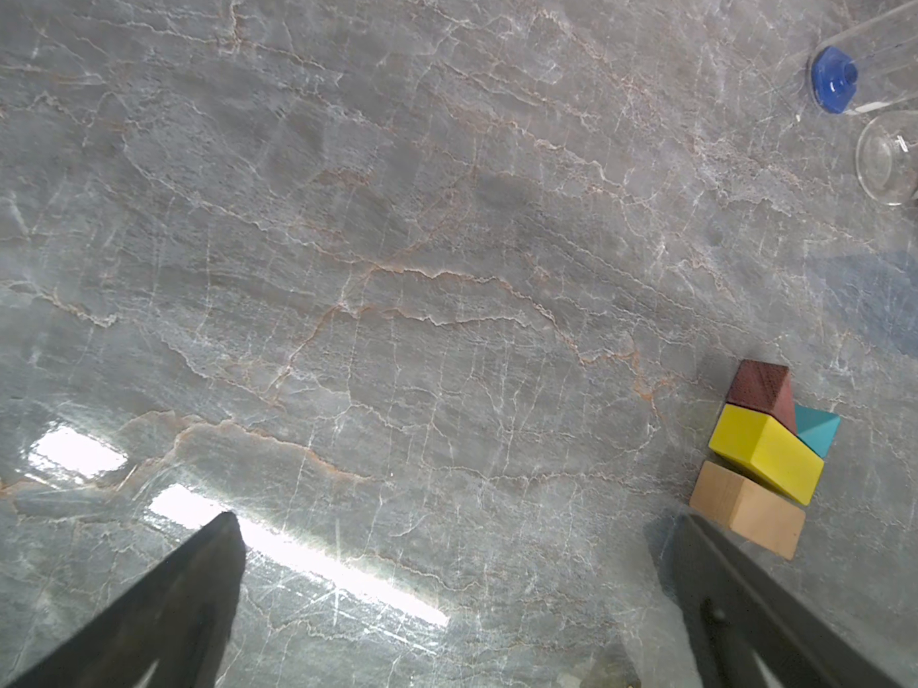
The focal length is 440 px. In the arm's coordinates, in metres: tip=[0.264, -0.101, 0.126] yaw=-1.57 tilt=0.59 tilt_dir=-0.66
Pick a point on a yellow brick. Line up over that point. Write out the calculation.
Yellow brick: at (751, 438)
Spot straight below the gripper: (354, 402)
Offset right in the picture ≈ 0.226 m
Offset up in the picture ≈ -0.035 m
Picture right, in the arm's axes = (cos(yaw), sin(yaw)) = (cos(-1.57), sin(-1.57)) = (0.001, -1.000)
Picture up, in the arm's axes = (-sin(yaw), cos(yaw)) = (1.000, 0.001)
Move = offset right * picture right + offset up * picture up = 0.226 * (0.001, -1.000) + (-0.035) * (1.000, 0.001) = (-0.035, -0.226) m
Target = tip + move = (0.264, -0.101) + (-0.035, -0.226) = (0.229, -0.327) m
Distance to move = sqrt((-0.035)^2 + (-0.226)^2) = 0.229 m
Lined up before the move (within 0.02 m)? 0.229 >= 0.02, so no
